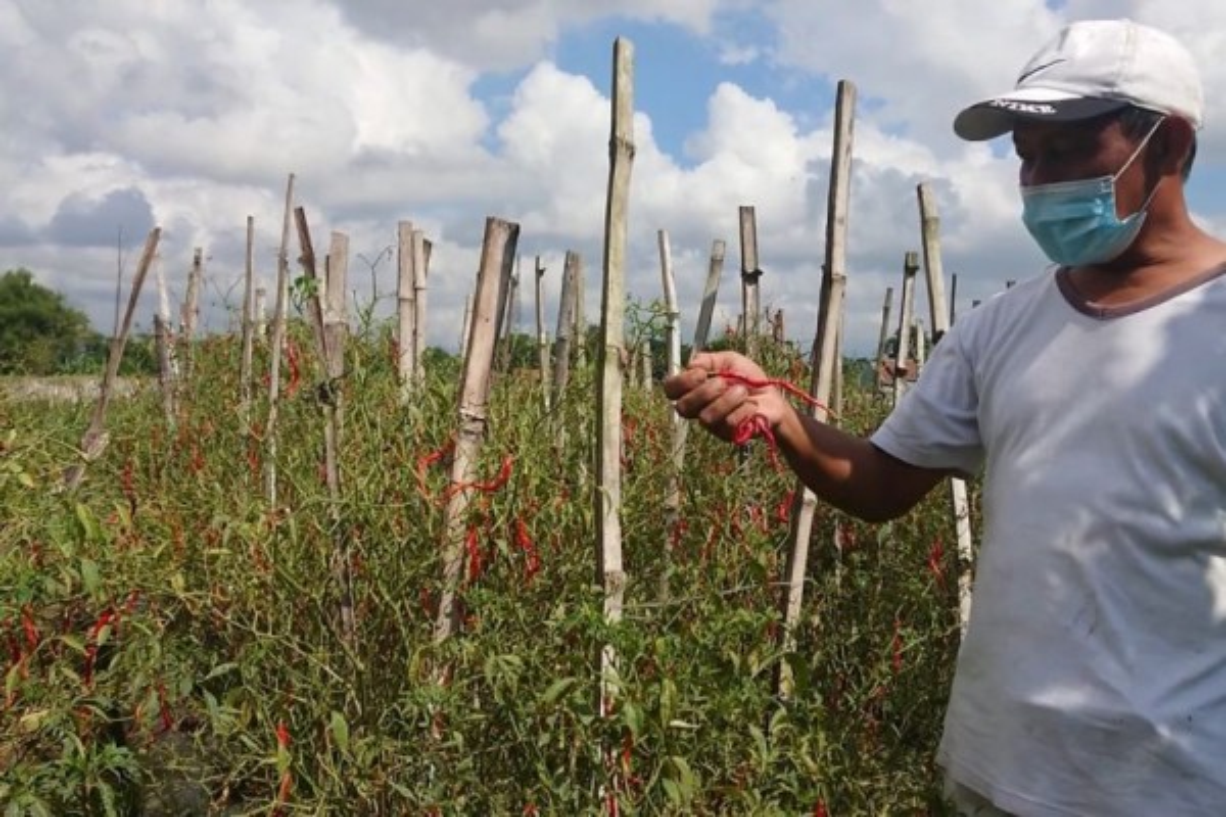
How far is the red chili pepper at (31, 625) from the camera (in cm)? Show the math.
Edge pixels: (23, 606), (35, 648)
Real size ≈ 8.9 cm
Size in the image = sqrt((35 - 23)^2 + (648 - 606)^2) = 44 px
Focal length ≈ 1300 px
Depth = focal length * real size / size in the image = 1300 * 8.9 / 44 = 263.0 cm
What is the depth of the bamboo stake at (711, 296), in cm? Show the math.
Edge pixels: (720, 239), (698, 352)
Real size ≈ 34.0 cm
Size in the image = sqrt((720 - 698)^2 + (352 - 239)^2) = 115 px
Depth = focal length * real size / size in the image = 1300 * 34.0 / 115 = 384.3 cm
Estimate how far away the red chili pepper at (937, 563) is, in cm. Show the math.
Edge pixels: (936, 537), (937, 583)
Real size ≈ 12.3 cm
Size in the image = sqrt((937 - 936)^2 + (583 - 537)^2) = 46 px
Depth = focal length * real size / size in the image = 1300 * 12.3 / 46 = 347.6 cm
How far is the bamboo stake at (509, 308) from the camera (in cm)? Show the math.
Edge pixels: (519, 257), (500, 372)
Real size ≈ 32.1 cm
Size in the image = sqrt((519 - 500)^2 + (372 - 257)^2) = 117 px
Depth = focal length * real size / size in the image = 1300 * 32.1 / 117 = 356.7 cm
